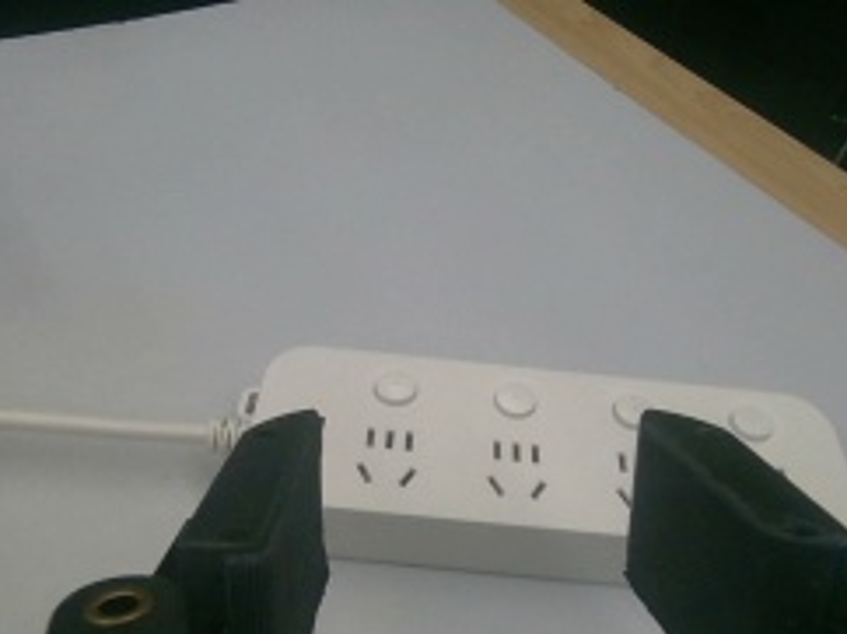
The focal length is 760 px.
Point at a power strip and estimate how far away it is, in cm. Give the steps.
Pixel: (481, 464)
Edge pixels: (542, 574), (562, 372)
Size in the image = √((562 - 542)² + (574 - 372)²) = 203 px
Actual size ≈ 7.2 cm
Depth = focal length × actual size / size in the image = 760 × 7.2 / 203 = 27.0 cm
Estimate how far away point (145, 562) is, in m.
0.25
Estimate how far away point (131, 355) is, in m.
0.31
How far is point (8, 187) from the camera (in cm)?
36.5
